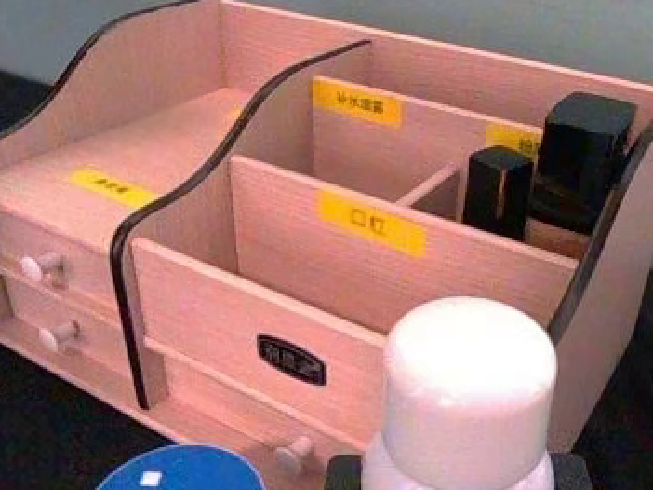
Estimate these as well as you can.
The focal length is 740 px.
What's the z-distance of the surface at (306, 401) from the camera? approximately 10.6 inches
Depth comparison between the surface at (408, 319) and the surface at (473, 45): which is farther? the surface at (473, 45)
Depth to the surface at (88, 112), please. approximately 15.5 inches
Is the surface at (354, 149) nearer the camera than the surface at (583, 328), or is it the reverse? the surface at (583, 328)
distance from camera to the surface at (149, 40)? approximately 16.2 inches
